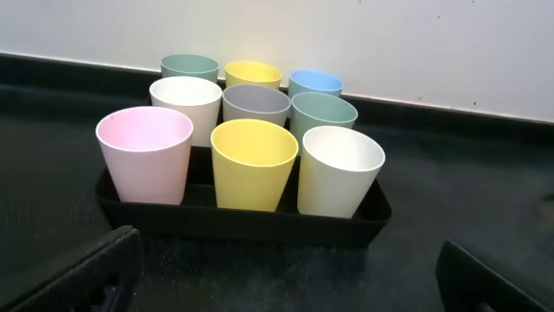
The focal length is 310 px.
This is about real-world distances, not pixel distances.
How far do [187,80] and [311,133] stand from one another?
16.1 centimetres

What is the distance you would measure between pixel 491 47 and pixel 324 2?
0.28 metres

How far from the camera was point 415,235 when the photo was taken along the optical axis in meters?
0.33

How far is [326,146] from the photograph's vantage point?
312 millimetres

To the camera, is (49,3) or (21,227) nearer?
(21,227)

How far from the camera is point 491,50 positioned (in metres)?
0.49

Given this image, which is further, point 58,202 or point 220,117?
point 220,117

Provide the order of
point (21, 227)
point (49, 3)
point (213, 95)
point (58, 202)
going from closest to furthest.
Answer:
point (21, 227) < point (58, 202) < point (213, 95) < point (49, 3)

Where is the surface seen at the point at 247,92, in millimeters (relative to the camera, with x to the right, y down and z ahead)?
(-34, -74, 364)

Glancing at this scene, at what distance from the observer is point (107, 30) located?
17.14 inches

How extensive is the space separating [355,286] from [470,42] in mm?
430

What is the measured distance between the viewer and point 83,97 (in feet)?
1.55

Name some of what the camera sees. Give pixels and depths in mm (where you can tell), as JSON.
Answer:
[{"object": "yellow cup", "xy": [254, 163]}, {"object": "pink cup", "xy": [145, 155], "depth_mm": 235}, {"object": "white cup", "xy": [342, 170], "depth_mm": 252}, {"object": "black tray", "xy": [260, 228], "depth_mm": 273}]

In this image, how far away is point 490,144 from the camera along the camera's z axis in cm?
56.5

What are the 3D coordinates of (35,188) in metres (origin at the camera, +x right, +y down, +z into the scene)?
(-0.239, 0.032, 0.303)

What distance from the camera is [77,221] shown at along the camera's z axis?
0.28 meters

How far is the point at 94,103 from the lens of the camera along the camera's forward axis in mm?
465

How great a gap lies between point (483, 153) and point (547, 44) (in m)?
0.19
